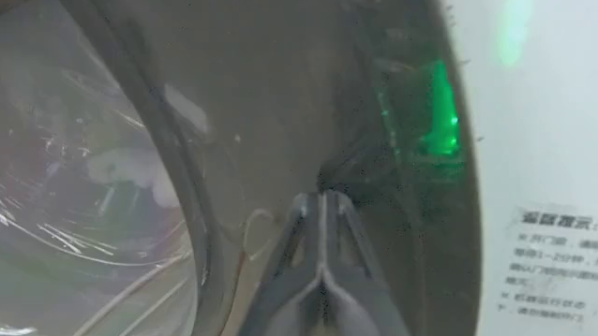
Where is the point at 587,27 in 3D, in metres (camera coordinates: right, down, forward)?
(0.068, -0.033, 0.106)

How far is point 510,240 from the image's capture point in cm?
14.1

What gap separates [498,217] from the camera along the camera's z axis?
5.46 inches

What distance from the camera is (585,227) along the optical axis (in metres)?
0.132

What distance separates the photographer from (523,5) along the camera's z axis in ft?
0.353

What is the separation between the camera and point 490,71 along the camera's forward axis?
11.7 centimetres

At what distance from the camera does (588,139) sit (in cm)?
11.9

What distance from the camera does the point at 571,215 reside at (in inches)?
5.19

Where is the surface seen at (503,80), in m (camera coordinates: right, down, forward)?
(0.053, -0.023, 0.118)

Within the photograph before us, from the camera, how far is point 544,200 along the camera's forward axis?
13.2cm

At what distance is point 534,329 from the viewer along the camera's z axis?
158mm
